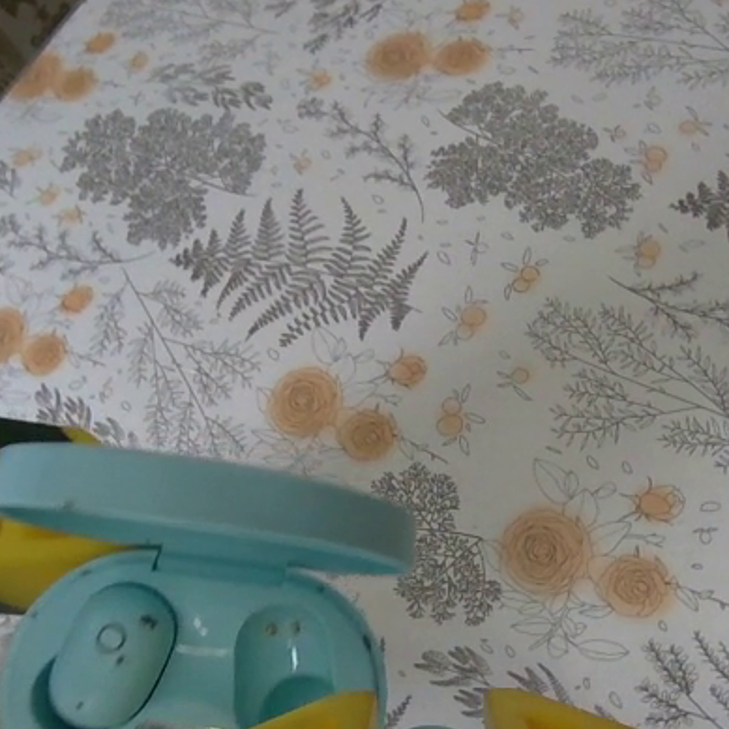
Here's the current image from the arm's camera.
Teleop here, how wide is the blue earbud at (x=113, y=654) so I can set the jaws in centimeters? A gripper closing on the blue earbud at (x=113, y=654) needs an opening of about 1.5 cm.
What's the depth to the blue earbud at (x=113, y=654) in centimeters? The scene depth at the blue earbud at (x=113, y=654) is 10.9 cm.
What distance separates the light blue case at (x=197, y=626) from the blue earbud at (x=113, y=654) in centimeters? The light blue case at (x=197, y=626) and the blue earbud at (x=113, y=654) are 1.3 cm apart.
